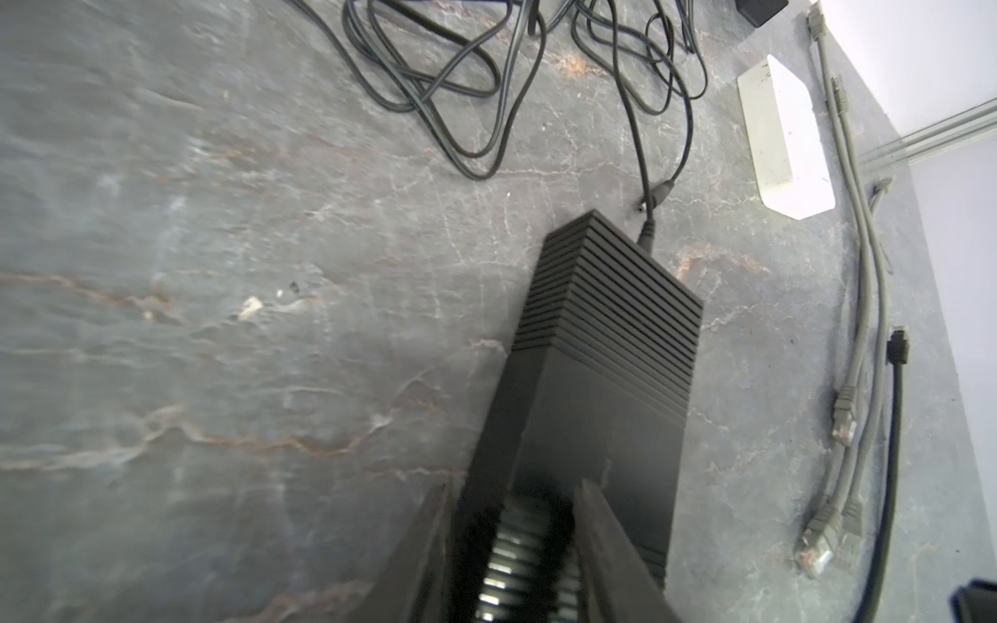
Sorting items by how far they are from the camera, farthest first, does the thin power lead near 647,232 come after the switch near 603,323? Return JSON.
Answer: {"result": "no"}
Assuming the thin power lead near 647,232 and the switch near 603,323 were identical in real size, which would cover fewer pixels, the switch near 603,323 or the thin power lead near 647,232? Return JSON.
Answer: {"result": "the thin power lead"}
